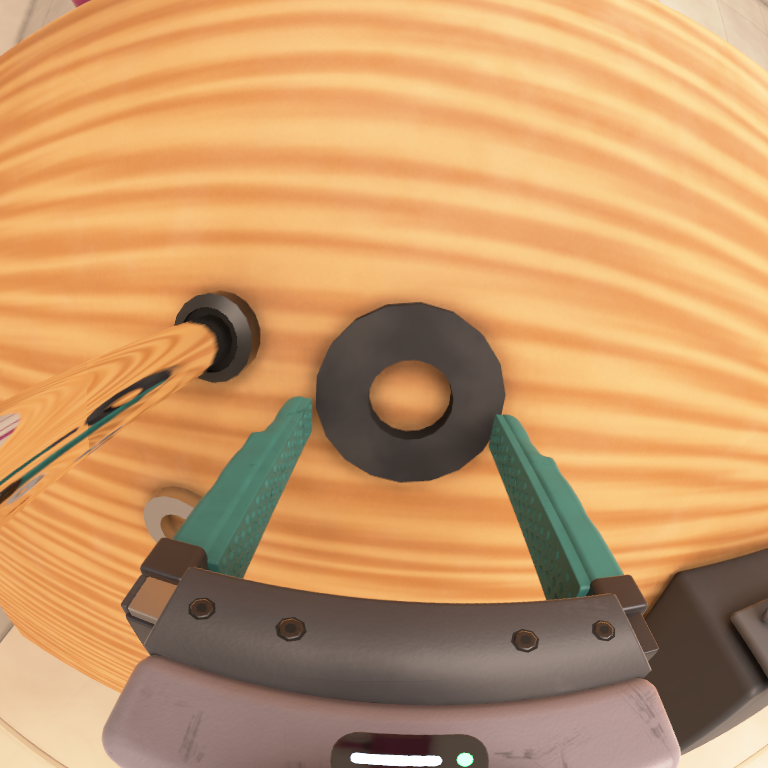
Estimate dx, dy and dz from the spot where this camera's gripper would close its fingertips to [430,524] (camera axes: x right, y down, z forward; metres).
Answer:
(0.019, 0.065, 0.043)

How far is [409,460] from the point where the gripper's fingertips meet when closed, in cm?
2.7

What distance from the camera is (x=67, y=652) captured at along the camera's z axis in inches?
14.23

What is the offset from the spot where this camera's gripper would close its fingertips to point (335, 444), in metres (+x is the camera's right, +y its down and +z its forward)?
(-0.032, 0.012, 0.016)

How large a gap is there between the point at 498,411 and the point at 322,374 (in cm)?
8.5

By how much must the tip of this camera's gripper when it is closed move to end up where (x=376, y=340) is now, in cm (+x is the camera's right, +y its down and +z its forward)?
(-1.2, -3.7, -0.1)

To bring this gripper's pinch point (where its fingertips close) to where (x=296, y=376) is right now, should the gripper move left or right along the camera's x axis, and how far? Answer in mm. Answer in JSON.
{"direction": "left", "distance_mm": 51}

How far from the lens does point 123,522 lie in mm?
227

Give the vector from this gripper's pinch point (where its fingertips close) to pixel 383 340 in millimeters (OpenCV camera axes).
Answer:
(-9, -37, -1)

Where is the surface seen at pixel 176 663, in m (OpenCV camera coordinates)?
(-0.030, 0.040, 0.038)

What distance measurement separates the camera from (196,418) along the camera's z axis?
7.64 inches

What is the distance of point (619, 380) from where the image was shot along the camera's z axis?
177 mm

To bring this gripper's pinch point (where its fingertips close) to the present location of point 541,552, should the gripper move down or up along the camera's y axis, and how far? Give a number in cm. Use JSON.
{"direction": "down", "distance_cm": 3.1}

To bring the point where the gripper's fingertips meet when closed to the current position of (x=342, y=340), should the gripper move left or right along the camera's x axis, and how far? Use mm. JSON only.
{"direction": "left", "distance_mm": 27}

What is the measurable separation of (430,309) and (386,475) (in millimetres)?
85

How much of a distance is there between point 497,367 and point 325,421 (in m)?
0.085

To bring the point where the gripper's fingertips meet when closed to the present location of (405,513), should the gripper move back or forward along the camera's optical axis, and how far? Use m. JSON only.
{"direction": "forward", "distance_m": 0.041}

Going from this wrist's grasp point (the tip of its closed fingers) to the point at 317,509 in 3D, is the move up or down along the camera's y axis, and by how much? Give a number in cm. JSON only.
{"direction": "down", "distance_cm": 5.5}

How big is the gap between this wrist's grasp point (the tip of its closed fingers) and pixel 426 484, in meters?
0.052

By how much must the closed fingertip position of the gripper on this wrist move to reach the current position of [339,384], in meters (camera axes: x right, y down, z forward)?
(-0.029, -0.017, 0.006)
